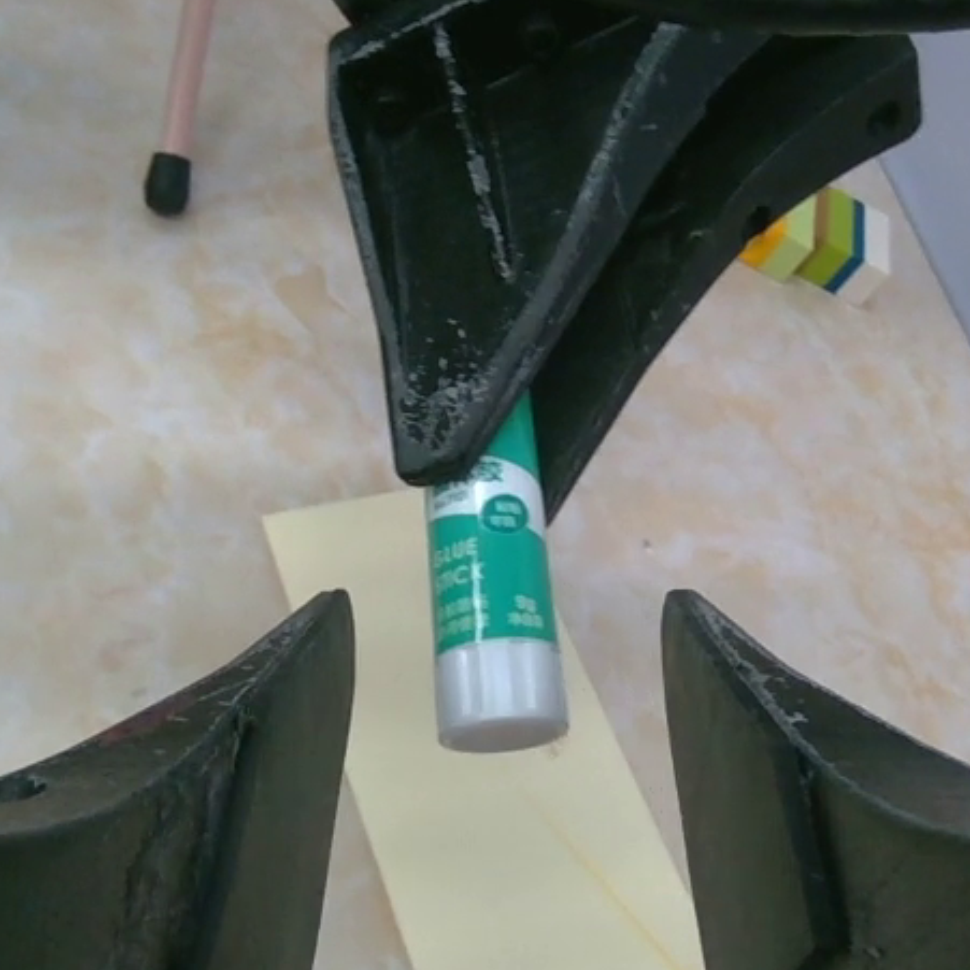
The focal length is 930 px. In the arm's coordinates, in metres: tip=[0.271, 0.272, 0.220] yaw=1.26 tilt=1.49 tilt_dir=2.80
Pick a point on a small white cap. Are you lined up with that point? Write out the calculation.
Small white cap: at (497, 685)
Where the gripper would land, going straight down: (509, 616)
Gap right in the image ≈ -0.004 m
Gap up in the image ≈ -0.016 m
Image right, in the arm's axes = (cos(yaw), sin(yaw)) = (cos(1.26), sin(1.26)) = (0.306, 0.952)
Image up, in the arm's axes = (-sin(yaw), cos(yaw)) = (-0.952, 0.306)
Move = gap right × image right + gap up × image up = -0.004 × (0.306, 0.952) + (-0.016) × (-0.952, 0.306) = (0.014, -0.009) m
Target = tip + move = (0.271, 0.272) + (0.014, -0.009) = (0.285, 0.263) m
Length of the move = √(0.014² + (-0.009)²) = 0.017 m
Lined up (within 0.02 m)? 0.017 < 0.02, so yes
